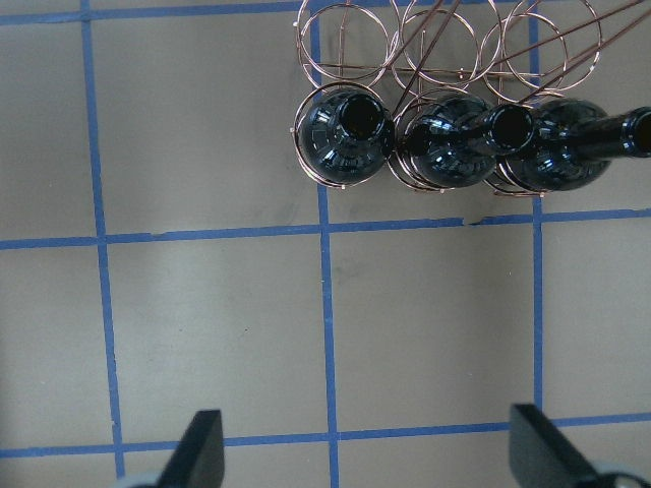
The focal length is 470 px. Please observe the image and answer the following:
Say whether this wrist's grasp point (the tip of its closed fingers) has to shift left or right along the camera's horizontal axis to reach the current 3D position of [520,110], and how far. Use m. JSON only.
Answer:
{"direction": "right", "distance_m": 0.094}

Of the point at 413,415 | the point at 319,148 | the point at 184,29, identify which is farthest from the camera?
the point at 413,415

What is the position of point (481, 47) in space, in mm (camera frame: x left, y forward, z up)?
(-154, 483, 199)

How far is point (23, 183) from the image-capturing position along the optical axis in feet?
1.670

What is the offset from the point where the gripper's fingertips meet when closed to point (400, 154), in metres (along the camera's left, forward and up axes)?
(-0.050, 0.258, 0.137)

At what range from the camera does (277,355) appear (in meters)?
0.532

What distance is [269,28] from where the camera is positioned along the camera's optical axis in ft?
1.646

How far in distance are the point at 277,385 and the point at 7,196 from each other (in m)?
0.362

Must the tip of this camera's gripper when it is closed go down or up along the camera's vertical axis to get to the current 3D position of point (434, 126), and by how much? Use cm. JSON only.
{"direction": "up", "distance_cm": 14.5}

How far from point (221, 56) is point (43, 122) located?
0.205 meters

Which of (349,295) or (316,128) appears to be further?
(349,295)

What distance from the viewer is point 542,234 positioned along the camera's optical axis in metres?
0.528

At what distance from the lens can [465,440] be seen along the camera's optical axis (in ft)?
1.789

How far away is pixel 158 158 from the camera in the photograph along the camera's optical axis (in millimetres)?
510

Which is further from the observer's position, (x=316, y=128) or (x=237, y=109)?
(x=237, y=109)

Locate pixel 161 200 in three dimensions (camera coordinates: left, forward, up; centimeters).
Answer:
(18.6, 51.4, 4.4)

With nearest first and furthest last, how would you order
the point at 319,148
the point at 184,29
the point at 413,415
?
the point at 319,148
the point at 184,29
the point at 413,415

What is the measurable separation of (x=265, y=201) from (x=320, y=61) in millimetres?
162

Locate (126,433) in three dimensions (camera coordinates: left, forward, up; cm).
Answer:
(23.4, 53.6, -22.0)

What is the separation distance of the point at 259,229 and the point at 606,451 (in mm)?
483

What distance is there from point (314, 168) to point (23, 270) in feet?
1.215

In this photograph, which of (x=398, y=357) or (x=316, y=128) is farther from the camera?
(x=398, y=357)

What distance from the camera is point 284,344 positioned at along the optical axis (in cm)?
53.1

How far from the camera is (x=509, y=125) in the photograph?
0.264 metres

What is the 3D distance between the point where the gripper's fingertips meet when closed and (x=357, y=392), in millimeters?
395

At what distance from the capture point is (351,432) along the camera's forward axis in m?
0.541

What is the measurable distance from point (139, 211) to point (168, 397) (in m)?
0.211
